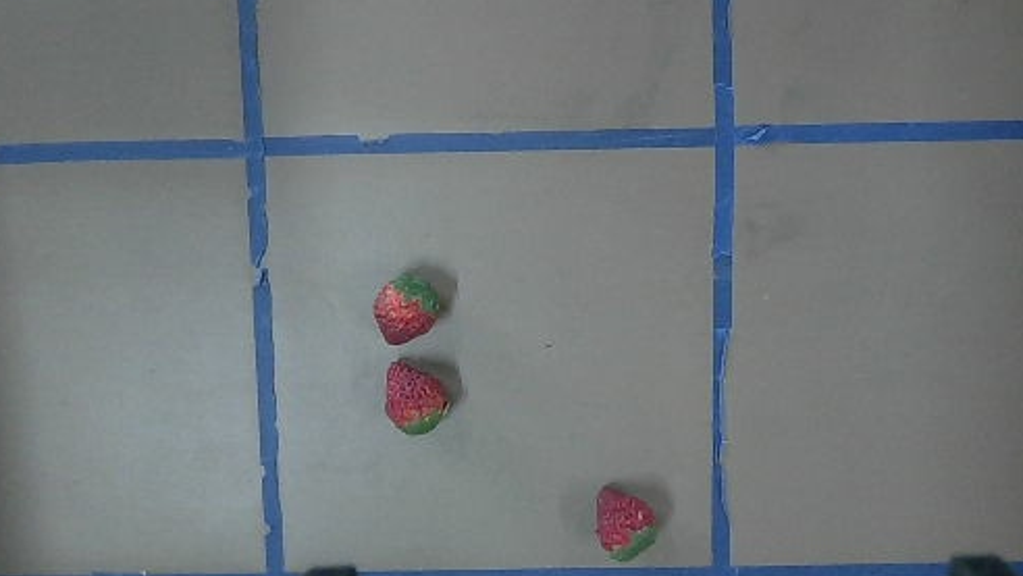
Q: Is the strawberry located at (624, 518)'s width under 3 inches?
A: Yes
Q: what depth is the strawberry located at (624, 518) at
Answer in inches. Round it.
A: 20 inches
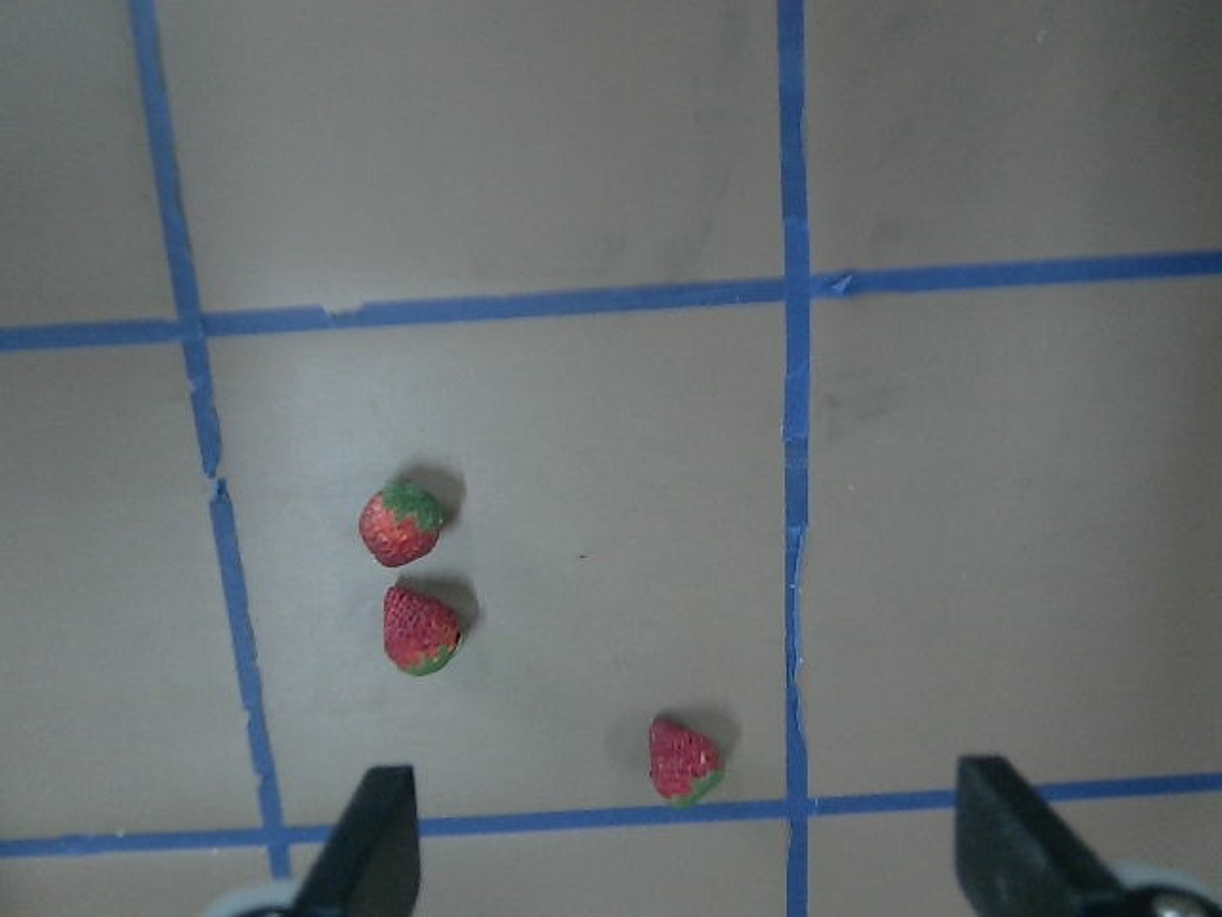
Q: what depth is the strawberry located at (684, 759) at
Answer in inches. Round it.
A: 15 inches
